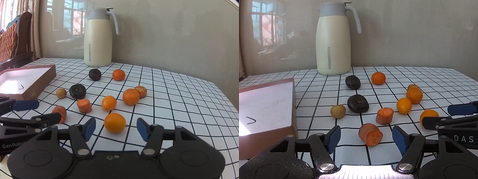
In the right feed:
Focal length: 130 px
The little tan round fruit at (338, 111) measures 1.1 inches across.
